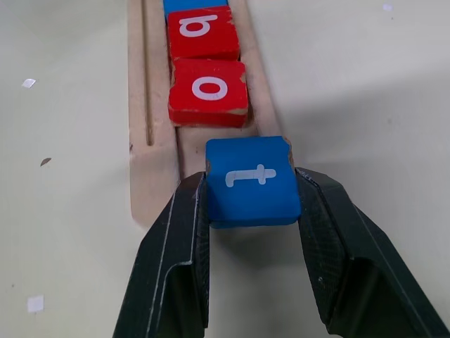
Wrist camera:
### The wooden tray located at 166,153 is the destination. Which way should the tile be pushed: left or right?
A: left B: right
A

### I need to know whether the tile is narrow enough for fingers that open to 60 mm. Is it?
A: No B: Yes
B

